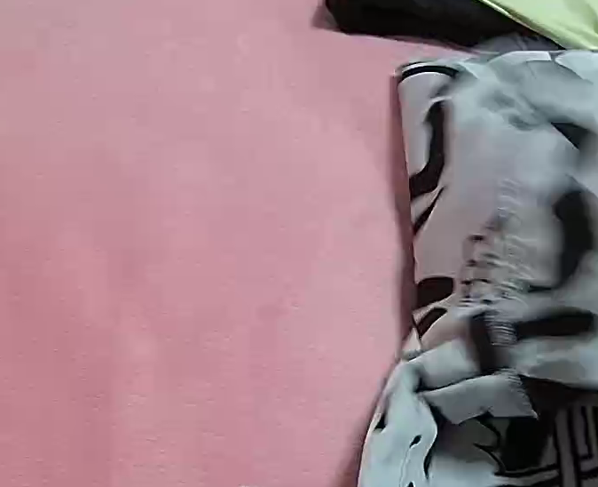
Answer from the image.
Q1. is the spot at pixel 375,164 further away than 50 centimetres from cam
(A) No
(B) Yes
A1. A

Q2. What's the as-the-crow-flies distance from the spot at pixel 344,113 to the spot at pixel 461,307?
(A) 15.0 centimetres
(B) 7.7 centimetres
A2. A

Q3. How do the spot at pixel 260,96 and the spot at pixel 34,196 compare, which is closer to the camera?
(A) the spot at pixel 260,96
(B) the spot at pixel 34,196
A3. B

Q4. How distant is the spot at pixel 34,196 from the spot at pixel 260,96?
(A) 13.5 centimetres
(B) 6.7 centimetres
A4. A

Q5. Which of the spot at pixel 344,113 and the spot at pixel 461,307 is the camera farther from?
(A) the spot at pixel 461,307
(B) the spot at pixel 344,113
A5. B

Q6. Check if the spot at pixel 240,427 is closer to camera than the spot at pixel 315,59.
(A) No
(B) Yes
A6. B

